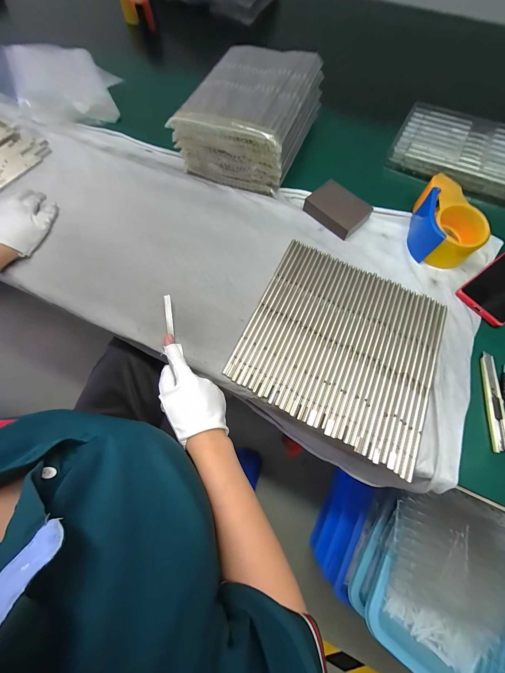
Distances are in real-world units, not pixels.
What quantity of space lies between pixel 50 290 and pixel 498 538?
0.947 metres

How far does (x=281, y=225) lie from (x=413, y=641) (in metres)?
0.817

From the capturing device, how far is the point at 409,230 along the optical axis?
1.425 feet

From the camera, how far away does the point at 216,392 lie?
0.344m

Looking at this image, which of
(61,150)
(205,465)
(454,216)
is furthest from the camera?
(61,150)

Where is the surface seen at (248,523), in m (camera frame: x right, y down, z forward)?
(-0.004, 0.205, 0.272)

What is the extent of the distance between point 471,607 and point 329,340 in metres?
0.582

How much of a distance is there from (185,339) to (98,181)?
39.2 centimetres

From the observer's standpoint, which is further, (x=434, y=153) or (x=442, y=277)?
(x=434, y=153)

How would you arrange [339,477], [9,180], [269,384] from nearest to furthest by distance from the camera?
[269,384] < [9,180] < [339,477]

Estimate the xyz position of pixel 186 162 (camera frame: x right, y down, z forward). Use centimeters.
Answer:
(-12.4, -32.5, 47.6)

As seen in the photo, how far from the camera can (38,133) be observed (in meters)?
0.508

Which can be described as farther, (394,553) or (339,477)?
(339,477)

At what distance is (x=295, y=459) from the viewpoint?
0.976m

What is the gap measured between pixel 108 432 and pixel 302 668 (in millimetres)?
248

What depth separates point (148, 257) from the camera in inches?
16.90

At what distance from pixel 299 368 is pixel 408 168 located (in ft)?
1.490

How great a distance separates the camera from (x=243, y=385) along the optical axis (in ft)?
1.111

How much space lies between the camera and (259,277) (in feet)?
1.328

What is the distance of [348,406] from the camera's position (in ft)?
1.069

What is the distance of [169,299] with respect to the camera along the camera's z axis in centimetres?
38.5

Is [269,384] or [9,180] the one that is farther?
[9,180]

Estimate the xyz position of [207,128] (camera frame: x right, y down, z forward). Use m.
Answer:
(-0.068, -0.319, 0.390)
